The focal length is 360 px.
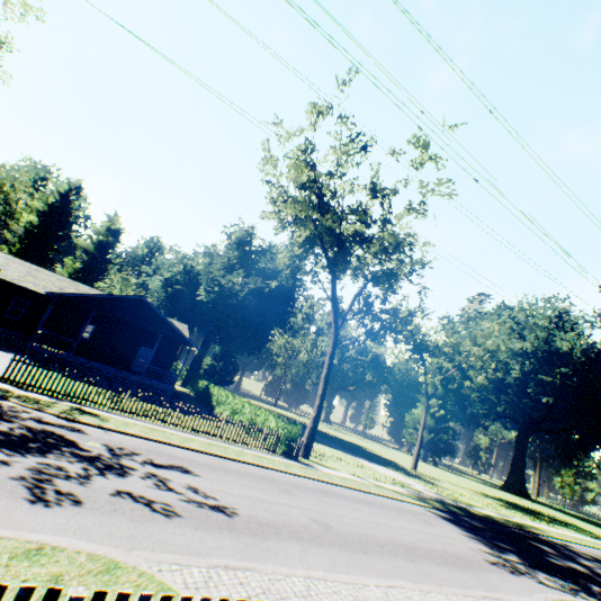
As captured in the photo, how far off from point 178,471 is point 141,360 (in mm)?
23259

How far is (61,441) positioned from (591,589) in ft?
70.2

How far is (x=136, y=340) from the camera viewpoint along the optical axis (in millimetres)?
32925

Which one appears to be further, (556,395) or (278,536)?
(556,395)

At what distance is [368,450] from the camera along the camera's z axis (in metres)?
49.7

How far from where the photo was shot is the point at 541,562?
17.1 meters

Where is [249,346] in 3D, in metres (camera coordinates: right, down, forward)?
(-6.24, 5.63, 45.45)

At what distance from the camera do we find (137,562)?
6.36m

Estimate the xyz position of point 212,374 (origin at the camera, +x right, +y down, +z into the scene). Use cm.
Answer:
(-1333, 1120, 5626)

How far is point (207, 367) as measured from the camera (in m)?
56.0

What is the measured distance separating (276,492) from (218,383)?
45.4 m

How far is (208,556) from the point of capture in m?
7.31

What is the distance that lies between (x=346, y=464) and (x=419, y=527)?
41.5 ft

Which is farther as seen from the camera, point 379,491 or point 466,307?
point 466,307

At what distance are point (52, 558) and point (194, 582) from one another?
2.18m

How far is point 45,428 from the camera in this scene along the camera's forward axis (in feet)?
38.9

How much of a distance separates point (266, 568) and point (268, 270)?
4201cm

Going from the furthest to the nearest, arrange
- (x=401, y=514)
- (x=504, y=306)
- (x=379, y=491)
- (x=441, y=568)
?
(x=504, y=306), (x=379, y=491), (x=401, y=514), (x=441, y=568)

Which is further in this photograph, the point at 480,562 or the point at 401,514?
the point at 401,514

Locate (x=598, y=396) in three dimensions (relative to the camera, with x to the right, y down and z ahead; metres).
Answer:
(50.42, 16.25, 59.35)

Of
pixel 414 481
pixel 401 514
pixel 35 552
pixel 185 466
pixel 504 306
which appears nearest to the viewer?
pixel 35 552

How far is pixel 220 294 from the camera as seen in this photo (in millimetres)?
41756

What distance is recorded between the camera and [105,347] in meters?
31.8
